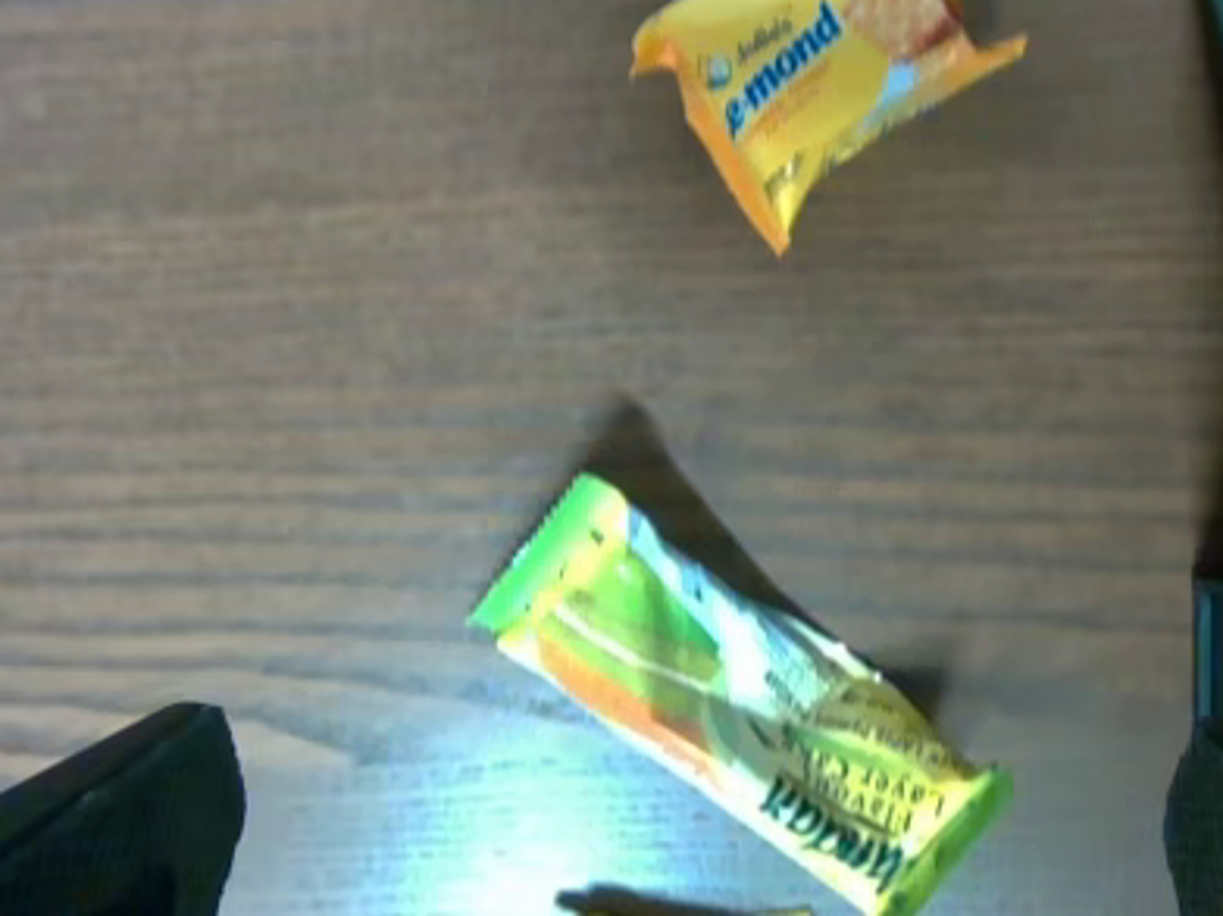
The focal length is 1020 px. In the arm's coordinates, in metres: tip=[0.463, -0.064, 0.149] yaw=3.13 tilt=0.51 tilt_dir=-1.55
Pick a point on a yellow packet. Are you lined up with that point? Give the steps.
Yellow packet: at (817, 48)
Going straight down, the gripper lands at: (703, 585)
Error right in the image ≈ 0.024 m
Error up in the image ≈ 0.120 m
Image right, in the arm's axes = (cos(yaw), sin(yaw)) = (cos(3.13), sin(3.13)) = (-1.000, 0.012)
Image up, in the arm's axes = (-sin(yaw), cos(yaw)) = (-0.012, -1.000)
Move = error right × image right + error up × image up = 0.024 × (-1.000, 0.012) + 0.120 × (-0.012, -1.000) = (-0.025, -0.120) m
New position = tip + move = (0.463, -0.064) + (-0.025, -0.120) = (0.438, -0.184) m
Length of the move = √((-0.025)² + (-0.120)²) = 0.123 m
Lined up (within 0.02 m)? 0.123 ≥ 0.02, so no
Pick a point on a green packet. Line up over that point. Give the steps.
Green packet: at (711, 679)
Going straight down, the gripper lands at: (703, 585)
Error right in the image ≈ 0.002 m
Error up in the image ≈ -0.021 m
Image right, in the arm's axes = (cos(yaw), sin(yaw)) = (cos(3.13), sin(3.13)) = (-1.000, 0.012)
Image up, in the arm's axes = (-sin(yaw), cos(yaw)) = (-0.012, -1.000)
Move = error right × image right + error up × image up = 0.002 × (-1.000, 0.012) + (-0.021) × (-0.012, -1.000) = (-0.002, 0.021) m
New position = tip + move = (0.463, -0.064) + (-0.002, 0.021) = (0.461, -0.043) m
Length of the move = √((-0.002)² + 0.021²) = 0.021 m
Lined up before moving (within 0.02 m)? 0.021 ≥ 0.02, so no
